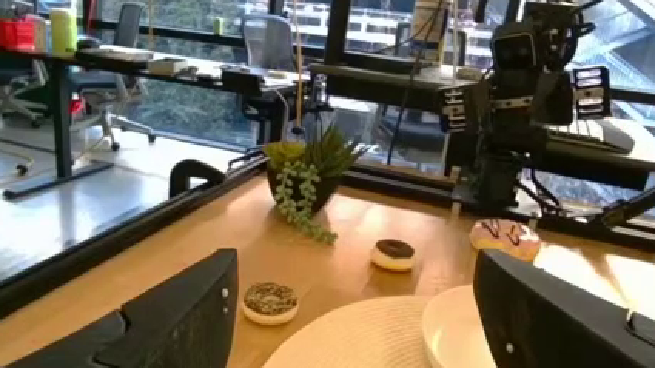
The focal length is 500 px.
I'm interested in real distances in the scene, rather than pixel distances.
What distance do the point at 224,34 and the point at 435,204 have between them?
350.1 centimetres

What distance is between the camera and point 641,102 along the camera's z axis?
126.96 inches

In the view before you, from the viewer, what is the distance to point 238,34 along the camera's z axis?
3.861 meters

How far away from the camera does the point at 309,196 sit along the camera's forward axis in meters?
0.628

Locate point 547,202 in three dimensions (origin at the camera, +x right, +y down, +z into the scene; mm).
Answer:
(325, 28, 742)

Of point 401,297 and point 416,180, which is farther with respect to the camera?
point 416,180

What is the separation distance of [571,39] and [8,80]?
491.0 centimetres

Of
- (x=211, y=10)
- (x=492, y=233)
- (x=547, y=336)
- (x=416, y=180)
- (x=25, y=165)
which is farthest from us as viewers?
(x=211, y=10)

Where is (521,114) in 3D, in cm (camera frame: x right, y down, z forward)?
(22.3, -8.0, 57.9)

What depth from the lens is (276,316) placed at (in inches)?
16.41

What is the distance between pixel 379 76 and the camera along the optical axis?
1120 mm

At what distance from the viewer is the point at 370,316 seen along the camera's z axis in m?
0.444

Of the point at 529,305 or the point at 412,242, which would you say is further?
the point at 412,242

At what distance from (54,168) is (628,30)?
3.844 m

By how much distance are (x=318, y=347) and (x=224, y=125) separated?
3.772 metres

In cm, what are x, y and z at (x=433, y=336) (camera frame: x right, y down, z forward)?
(8.4, 12.1, 39.6)

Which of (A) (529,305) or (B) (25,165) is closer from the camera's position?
(A) (529,305)

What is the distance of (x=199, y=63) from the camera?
2408 millimetres

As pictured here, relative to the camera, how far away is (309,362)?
0.373m

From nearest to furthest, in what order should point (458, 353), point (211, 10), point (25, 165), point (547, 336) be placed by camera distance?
point (547, 336) → point (458, 353) → point (25, 165) → point (211, 10)

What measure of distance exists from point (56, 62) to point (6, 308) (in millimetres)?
2513

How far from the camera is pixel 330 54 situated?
3.924ft

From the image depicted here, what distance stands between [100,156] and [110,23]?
49.63 inches
